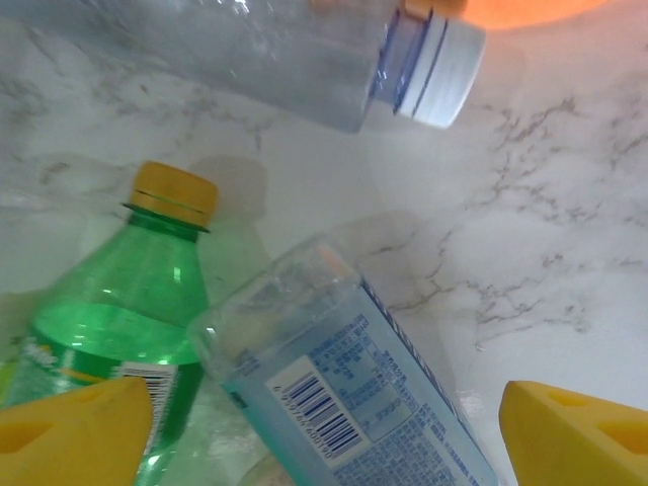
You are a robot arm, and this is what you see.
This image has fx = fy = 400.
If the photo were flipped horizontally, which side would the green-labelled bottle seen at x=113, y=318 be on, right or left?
right

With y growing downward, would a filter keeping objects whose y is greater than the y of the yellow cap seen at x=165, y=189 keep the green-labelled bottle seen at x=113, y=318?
yes

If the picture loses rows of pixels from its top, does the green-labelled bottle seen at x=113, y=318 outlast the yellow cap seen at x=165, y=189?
yes

